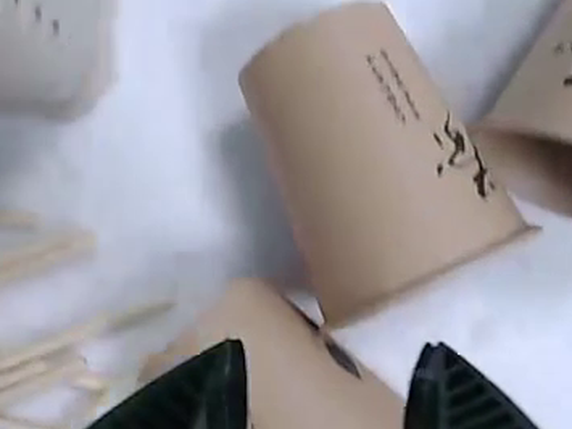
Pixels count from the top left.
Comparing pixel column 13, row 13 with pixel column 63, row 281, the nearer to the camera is pixel column 13, row 13.
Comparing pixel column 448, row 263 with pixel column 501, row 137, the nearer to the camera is pixel column 448, row 263.
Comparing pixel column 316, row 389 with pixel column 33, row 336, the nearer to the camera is pixel column 316, row 389.
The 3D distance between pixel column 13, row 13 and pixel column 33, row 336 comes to 12.9 centimetres.
